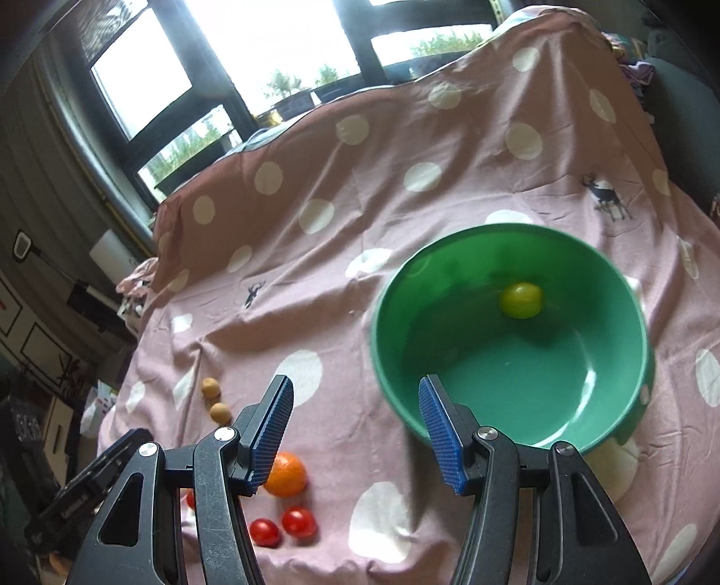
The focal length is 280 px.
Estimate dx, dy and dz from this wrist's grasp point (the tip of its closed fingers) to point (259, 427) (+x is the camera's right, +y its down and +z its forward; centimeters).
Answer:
(-3.2, 0.1, -5.2)

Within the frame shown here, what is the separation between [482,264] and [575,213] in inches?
8.38

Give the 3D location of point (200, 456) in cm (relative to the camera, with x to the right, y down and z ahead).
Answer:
(-4.4, 4.1, 6.0)

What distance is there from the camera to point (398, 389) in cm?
17.5

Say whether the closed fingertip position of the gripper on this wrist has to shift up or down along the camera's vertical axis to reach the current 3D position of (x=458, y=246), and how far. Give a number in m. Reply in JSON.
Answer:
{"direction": "up", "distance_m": 0.092}

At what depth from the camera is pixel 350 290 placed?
0.308 m

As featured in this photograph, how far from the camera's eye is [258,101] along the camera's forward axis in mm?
904

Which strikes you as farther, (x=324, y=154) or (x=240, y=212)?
(x=240, y=212)

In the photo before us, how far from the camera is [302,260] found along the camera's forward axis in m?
0.404

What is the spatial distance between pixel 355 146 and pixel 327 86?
31.49 inches

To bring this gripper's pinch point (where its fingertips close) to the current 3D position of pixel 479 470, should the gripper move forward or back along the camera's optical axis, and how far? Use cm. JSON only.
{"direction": "back", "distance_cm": 6.6}

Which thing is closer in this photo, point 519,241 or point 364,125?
point 519,241

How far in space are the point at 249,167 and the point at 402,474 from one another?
23.19 inches

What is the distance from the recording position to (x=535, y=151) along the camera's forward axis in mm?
332

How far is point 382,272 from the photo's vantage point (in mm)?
302

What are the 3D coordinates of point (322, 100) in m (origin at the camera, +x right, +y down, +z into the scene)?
(-0.159, -0.918, 0.963)

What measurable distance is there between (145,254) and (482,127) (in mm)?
1354

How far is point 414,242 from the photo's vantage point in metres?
0.355

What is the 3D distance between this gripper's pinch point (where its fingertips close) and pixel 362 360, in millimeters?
125

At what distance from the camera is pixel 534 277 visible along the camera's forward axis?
228mm

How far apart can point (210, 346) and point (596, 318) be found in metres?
0.453

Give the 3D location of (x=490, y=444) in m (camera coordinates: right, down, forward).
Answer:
(0.038, 0.039, 0.067)

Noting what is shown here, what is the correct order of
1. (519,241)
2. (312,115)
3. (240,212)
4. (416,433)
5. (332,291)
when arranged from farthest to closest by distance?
(240,212), (312,115), (332,291), (519,241), (416,433)

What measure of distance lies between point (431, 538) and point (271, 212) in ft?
1.874

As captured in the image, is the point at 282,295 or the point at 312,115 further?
the point at 312,115

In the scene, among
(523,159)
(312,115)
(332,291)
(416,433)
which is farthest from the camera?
(312,115)

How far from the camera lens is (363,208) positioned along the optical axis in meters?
0.429
